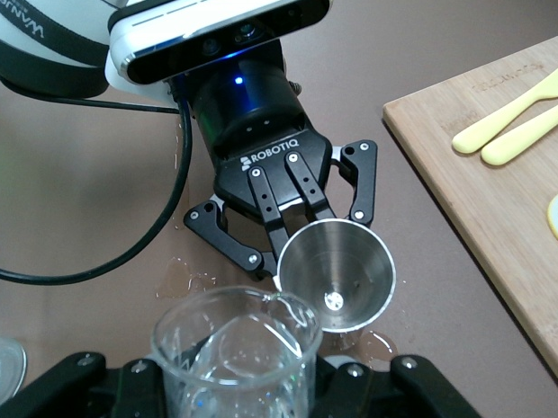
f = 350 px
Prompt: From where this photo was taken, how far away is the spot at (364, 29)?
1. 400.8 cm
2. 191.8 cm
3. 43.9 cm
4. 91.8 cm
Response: 3

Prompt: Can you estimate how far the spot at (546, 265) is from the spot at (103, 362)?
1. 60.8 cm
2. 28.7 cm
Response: 2

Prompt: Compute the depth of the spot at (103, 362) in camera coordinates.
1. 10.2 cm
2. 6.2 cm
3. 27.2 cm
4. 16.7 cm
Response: 1

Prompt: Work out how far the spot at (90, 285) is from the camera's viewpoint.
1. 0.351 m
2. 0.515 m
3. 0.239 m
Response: 1

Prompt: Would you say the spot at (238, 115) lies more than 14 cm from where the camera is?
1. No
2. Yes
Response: 2

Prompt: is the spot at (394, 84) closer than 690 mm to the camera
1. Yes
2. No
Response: 1

